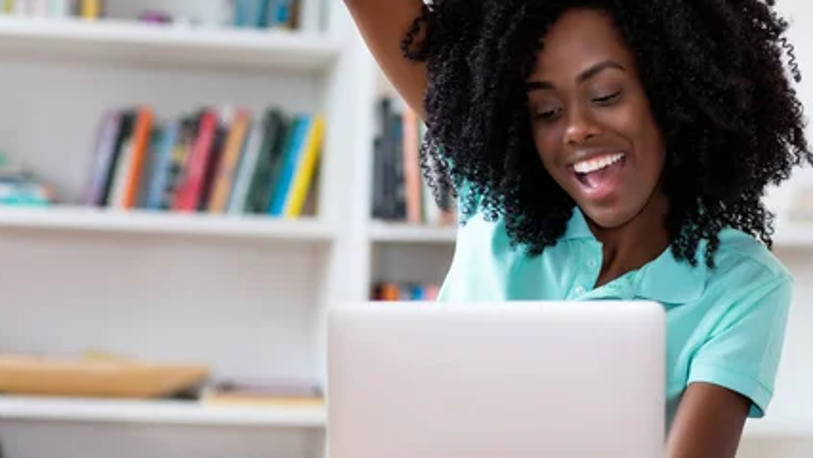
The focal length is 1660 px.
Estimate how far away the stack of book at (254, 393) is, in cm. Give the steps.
Edges: (201, 392), (323, 394)
Physical size ≈ 22.6 cm
Size in the image = √((323 − 201)² + (394 − 392)²) = 122 px
Distance = focal length × physical size ÷ size in the image = 1660 × 22.6 ÷ 122 = 307.5 cm
